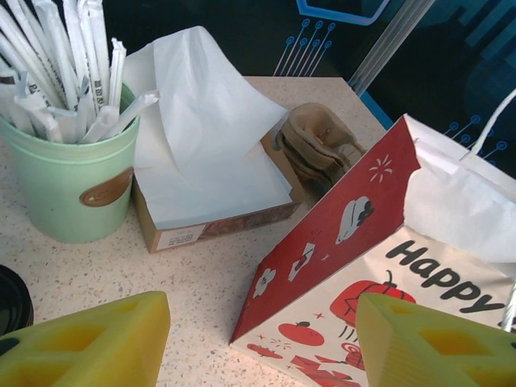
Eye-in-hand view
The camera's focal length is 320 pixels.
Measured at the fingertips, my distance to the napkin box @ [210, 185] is 34 cm.
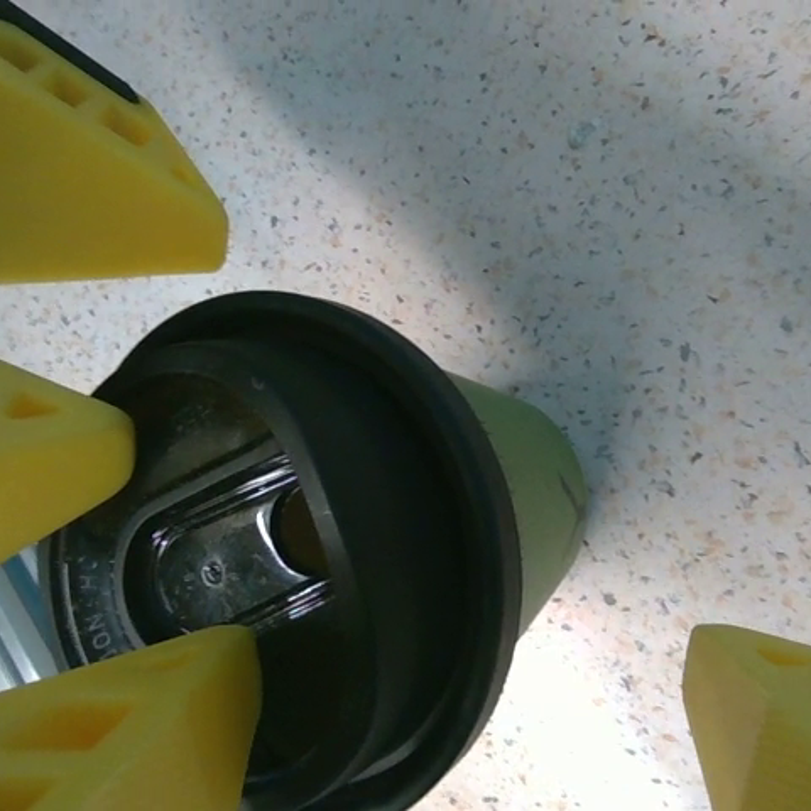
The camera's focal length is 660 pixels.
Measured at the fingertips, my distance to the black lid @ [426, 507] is 2 cm.
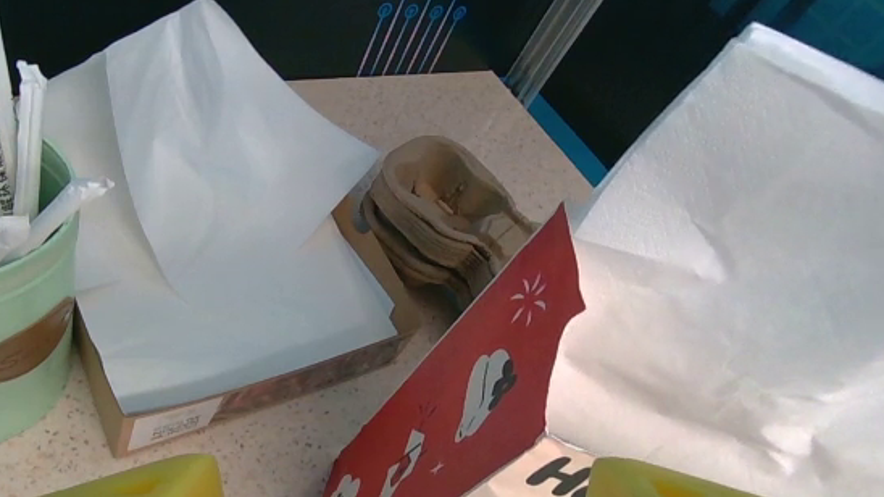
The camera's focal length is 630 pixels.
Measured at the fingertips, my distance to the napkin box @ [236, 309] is 36 cm.
